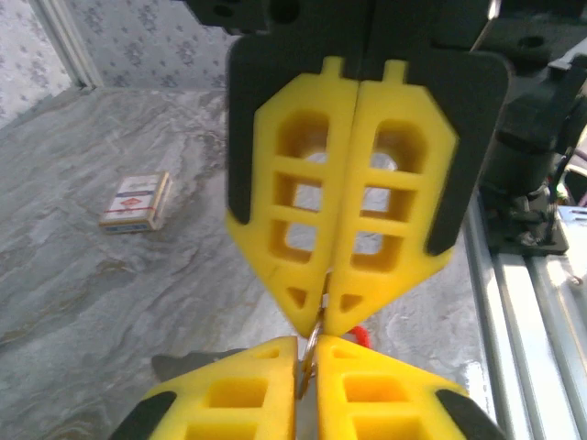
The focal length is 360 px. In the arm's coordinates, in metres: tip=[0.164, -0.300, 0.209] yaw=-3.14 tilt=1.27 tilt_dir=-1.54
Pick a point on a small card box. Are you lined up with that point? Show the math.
Small card box: at (137, 202)
Spot straight below the gripper: (303, 355)
Offset right in the picture ≈ -0.206 m
Offset up in the picture ≈ 0.270 m
Picture right, in the arm's axes = (cos(yaw), sin(yaw)) = (cos(-3.14), sin(-3.14)) = (-1.000, -0.002)
Picture up, in the arm's axes = (-sin(yaw), cos(yaw)) = (0.002, -1.000)
Move = offset right * picture right + offset up * picture up = -0.206 * (-1.000, -0.002) + 0.270 * (0.002, -1.000) = (0.207, -0.270) m
Target = tip + move = (0.164, -0.300) + (0.207, -0.270) = (0.371, -0.570) m
Distance to move = sqrt(0.207^2 + (-0.270)^2) = 0.340 m
Lined up (within 0.02 m)? 0.340 >= 0.02, so no
